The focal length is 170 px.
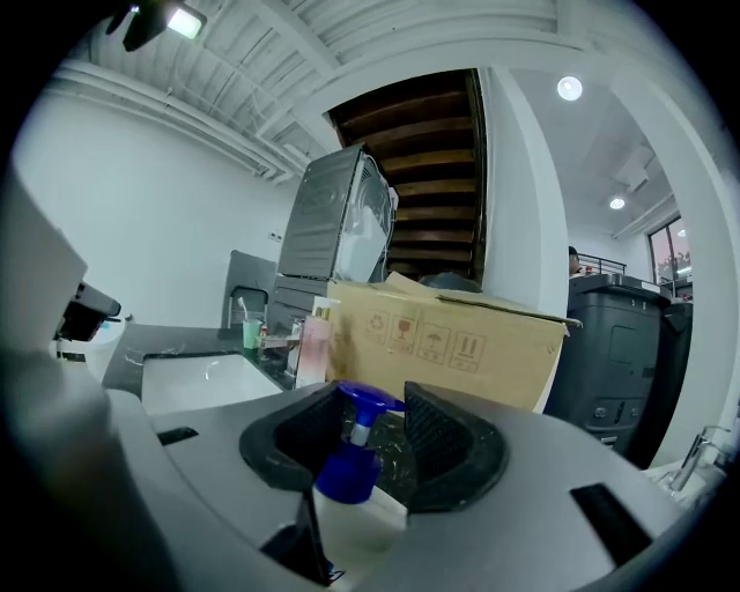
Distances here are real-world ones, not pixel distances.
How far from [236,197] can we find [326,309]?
2569 millimetres

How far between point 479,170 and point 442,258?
3.700 ft

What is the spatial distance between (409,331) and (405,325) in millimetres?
14

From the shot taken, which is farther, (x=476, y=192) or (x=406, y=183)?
(x=406, y=183)

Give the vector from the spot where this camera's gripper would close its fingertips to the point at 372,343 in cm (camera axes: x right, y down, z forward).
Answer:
(0.7, 4.8, 26.2)

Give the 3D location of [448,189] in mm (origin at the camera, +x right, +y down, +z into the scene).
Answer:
(726, -1046, 1456)

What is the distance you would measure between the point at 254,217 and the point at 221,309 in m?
1.313

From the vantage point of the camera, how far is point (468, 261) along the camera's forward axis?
201.6 centimetres

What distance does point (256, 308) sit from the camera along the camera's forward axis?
2.079m

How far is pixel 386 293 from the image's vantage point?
35.6cm

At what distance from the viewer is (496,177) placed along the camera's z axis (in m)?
1.213

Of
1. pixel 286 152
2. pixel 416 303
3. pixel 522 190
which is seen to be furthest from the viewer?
pixel 286 152

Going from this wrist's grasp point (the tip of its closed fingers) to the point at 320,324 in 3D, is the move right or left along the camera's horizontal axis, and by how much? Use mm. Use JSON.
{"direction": "left", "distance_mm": 102}

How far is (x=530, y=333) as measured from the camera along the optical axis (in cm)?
22.3

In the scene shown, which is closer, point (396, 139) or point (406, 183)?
point (396, 139)

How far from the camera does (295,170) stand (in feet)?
6.352

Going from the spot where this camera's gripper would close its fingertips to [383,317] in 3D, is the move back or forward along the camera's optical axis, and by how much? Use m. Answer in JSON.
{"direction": "forward", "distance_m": 0.247}

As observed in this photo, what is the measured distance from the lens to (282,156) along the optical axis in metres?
1.717

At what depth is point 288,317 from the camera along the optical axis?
3.076 ft

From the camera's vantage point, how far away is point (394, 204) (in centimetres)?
126.3

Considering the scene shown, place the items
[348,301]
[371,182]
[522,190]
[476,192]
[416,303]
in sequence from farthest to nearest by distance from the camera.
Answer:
1. [476,192]
2. [371,182]
3. [522,190]
4. [348,301]
5. [416,303]

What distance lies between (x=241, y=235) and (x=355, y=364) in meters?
2.502

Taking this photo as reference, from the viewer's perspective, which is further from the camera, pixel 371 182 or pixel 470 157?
pixel 470 157

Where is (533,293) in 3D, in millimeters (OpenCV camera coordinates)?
(504, -13, 434)

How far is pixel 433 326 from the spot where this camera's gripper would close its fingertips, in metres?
0.227

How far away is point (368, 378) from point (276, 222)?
2.795 m

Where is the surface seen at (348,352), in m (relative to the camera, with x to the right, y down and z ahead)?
(-0.058, 0.131, 0.406)
